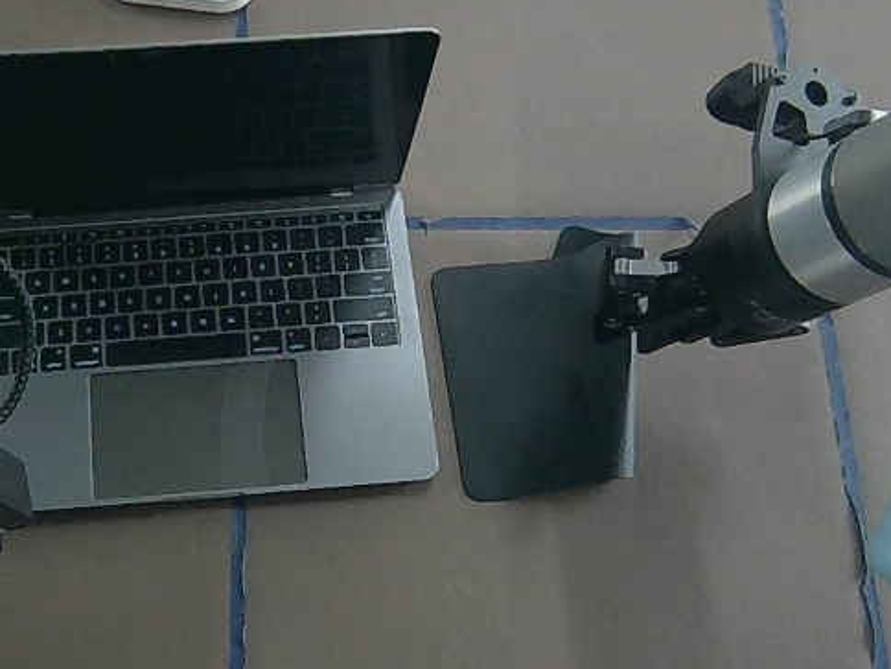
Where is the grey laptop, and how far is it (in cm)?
(232, 227), 88.9 cm
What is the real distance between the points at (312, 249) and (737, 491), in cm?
32.2
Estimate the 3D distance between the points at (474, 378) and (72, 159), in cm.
31.6
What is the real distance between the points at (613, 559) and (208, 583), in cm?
25.7
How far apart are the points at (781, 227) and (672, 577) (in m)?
0.271
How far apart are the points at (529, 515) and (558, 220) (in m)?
0.214
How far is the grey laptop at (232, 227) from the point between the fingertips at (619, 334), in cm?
26.9
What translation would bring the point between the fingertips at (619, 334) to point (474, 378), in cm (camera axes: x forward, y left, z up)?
3.0, 8.8, -2.8
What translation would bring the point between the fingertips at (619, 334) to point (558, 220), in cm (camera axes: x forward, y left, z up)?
7.3, 2.3, 8.2
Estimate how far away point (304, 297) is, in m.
0.865
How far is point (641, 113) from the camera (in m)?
0.933
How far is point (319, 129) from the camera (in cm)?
90.2
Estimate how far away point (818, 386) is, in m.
0.858
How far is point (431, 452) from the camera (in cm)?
83.0
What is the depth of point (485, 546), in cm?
82.0
